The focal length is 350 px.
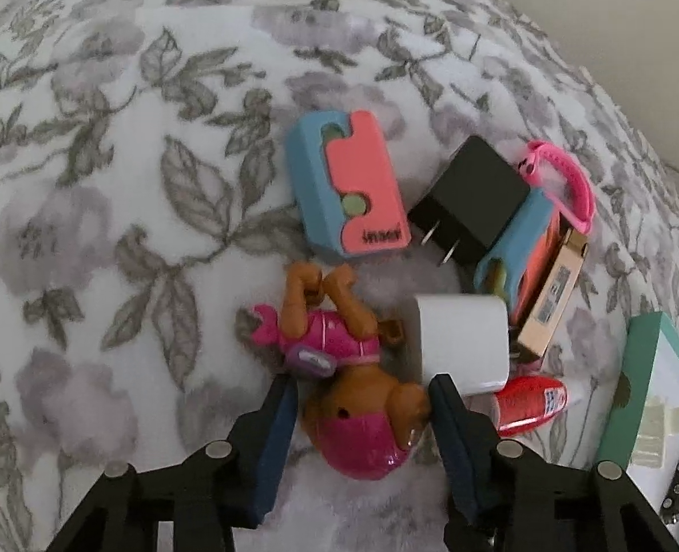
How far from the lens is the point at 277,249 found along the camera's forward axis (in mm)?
147

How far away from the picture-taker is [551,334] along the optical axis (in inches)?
5.57

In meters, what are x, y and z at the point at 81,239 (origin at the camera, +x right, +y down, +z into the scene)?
(-0.114, -0.017, 0.124)

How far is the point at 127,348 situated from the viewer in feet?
0.393

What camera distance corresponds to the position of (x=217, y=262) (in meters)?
0.139

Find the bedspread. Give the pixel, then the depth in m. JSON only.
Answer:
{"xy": [75, 187], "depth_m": 0.128}

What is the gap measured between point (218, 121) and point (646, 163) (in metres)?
0.449

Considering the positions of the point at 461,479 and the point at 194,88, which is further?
the point at 194,88

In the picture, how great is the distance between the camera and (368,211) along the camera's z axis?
141mm

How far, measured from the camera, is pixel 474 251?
0.153 metres

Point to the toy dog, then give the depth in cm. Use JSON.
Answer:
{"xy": [356, 387], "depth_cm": 10.9}

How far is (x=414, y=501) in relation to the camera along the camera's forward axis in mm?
134

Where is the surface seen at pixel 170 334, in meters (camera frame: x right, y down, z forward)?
(-0.067, 0.022, 0.126)

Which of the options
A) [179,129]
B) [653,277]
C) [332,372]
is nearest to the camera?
[332,372]

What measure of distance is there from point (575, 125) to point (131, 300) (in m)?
0.348

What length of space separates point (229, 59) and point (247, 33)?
23 millimetres

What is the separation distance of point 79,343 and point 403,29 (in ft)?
0.841

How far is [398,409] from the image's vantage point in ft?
0.339

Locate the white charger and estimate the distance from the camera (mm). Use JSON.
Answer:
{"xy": [461, 344], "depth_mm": 130}
